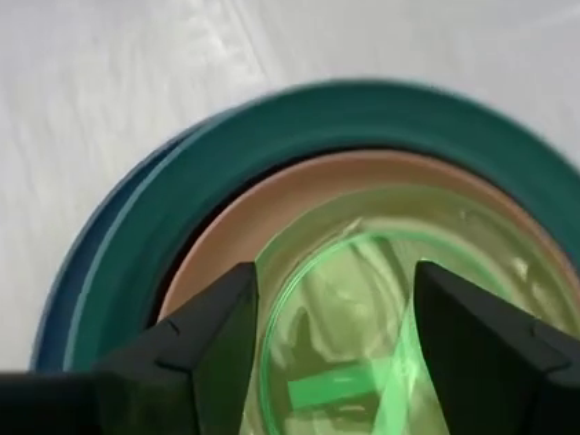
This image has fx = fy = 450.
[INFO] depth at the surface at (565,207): 20.2cm
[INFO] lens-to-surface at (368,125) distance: 20.2cm
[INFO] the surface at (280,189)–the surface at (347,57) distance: 11.3cm
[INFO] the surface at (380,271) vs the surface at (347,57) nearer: the surface at (380,271)
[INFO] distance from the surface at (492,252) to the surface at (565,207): 4.4cm
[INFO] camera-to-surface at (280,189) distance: 18.2cm
